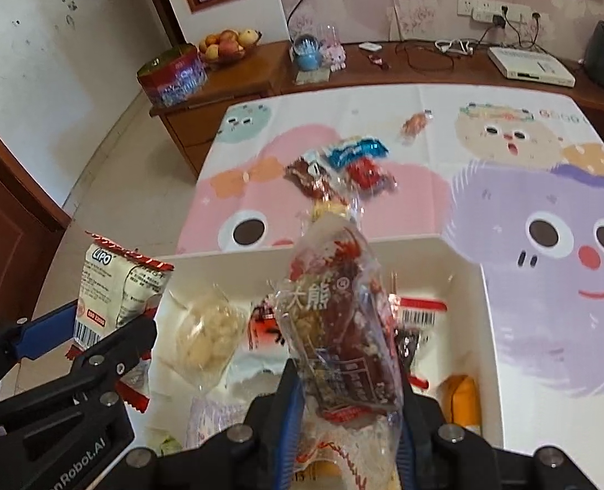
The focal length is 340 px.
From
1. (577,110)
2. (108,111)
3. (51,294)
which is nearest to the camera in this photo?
(577,110)

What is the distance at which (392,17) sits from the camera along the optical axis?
1.19 m

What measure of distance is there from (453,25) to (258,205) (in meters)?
1.36

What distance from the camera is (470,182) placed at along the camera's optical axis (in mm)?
381

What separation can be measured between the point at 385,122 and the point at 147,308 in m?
0.44

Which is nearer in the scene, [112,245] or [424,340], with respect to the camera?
[112,245]

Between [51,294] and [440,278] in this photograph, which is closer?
[440,278]

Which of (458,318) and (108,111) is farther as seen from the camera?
(108,111)

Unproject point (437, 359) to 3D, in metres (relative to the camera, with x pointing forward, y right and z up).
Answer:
(0.276, 0.121, -0.102)

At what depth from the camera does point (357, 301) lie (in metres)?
0.10

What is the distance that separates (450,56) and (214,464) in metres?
1.50

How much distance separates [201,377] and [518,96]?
2.115 feet

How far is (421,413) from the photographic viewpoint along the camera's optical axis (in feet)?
0.27

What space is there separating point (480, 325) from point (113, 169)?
2247 mm

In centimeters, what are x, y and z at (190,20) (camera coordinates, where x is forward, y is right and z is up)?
(117.9, -50.7, 97.9)

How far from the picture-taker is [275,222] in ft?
1.36

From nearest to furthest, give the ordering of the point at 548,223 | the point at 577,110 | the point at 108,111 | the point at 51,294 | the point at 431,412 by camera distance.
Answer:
the point at 431,412 < the point at 548,223 < the point at 577,110 < the point at 51,294 < the point at 108,111

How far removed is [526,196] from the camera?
0.35 metres

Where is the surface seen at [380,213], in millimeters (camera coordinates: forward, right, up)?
(384, 90, 37)

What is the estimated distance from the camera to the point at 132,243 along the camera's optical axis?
4.775 ft

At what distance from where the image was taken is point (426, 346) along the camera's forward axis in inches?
11.15

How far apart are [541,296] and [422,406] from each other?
286 mm

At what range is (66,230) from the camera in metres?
1.72
